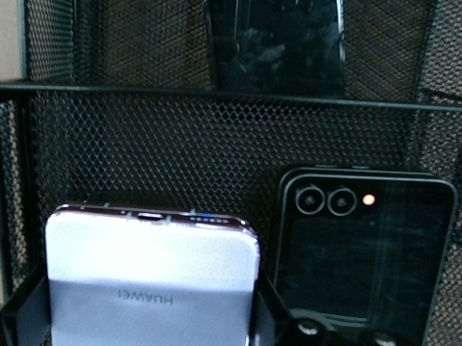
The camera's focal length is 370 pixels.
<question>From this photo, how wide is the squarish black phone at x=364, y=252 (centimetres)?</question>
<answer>7.2 cm wide.</answer>
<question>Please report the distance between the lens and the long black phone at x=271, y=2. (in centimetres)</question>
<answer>Maybe 18.8 cm.</answer>
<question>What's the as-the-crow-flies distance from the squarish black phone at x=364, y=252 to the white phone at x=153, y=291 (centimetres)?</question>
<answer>Around 9.1 cm, point to point.</answer>
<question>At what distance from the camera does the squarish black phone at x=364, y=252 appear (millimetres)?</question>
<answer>I'd say 158 mm.</answer>
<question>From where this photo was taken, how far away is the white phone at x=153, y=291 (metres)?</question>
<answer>Its depth is about 0.135 m.</answer>
